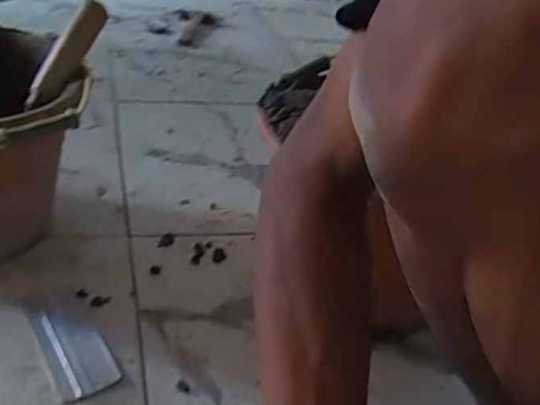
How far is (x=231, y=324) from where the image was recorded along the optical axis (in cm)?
63.2

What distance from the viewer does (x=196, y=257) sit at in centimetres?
71.1

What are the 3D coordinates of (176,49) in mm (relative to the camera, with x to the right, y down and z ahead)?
(-198, -324, 1311)

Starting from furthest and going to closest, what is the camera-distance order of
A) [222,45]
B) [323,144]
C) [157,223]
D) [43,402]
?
1. [222,45]
2. [157,223]
3. [43,402]
4. [323,144]

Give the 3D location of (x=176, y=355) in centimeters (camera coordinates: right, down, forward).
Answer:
(-8.8, 14.4, 58.0)

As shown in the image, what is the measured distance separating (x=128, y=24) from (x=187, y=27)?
135 millimetres

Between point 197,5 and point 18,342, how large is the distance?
122.4 cm

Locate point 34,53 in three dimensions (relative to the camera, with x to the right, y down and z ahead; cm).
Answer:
(-27.7, -17.5, 71.7)

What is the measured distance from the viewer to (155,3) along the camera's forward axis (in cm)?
156.9

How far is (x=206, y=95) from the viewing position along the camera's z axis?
1124 mm

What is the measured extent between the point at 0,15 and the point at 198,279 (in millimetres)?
999

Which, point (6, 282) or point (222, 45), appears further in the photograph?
point (222, 45)

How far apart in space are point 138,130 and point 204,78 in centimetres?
28.4

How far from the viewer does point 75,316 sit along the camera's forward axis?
23.60 inches

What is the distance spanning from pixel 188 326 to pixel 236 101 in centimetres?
57.2

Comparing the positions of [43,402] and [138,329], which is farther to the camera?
[138,329]

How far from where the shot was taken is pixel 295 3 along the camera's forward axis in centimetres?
180.0

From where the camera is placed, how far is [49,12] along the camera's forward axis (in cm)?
139.4

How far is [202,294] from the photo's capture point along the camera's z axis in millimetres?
659

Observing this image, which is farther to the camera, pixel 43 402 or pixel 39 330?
pixel 39 330

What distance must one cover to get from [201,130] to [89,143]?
0.628 feet

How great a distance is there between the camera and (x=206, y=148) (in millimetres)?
952

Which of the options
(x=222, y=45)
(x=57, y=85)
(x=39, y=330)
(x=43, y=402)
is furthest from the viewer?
(x=222, y=45)
